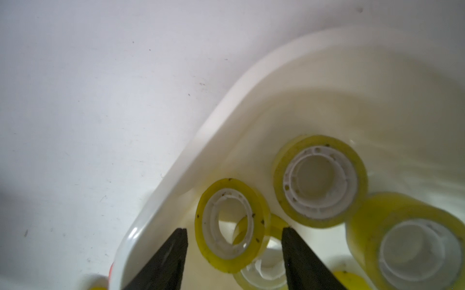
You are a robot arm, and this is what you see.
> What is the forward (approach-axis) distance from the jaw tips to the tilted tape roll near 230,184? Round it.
2 centimeters.
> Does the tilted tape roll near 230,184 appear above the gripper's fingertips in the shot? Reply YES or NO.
YES.
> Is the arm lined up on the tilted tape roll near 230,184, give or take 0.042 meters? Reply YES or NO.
YES.
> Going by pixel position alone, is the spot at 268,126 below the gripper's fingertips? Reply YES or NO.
NO.
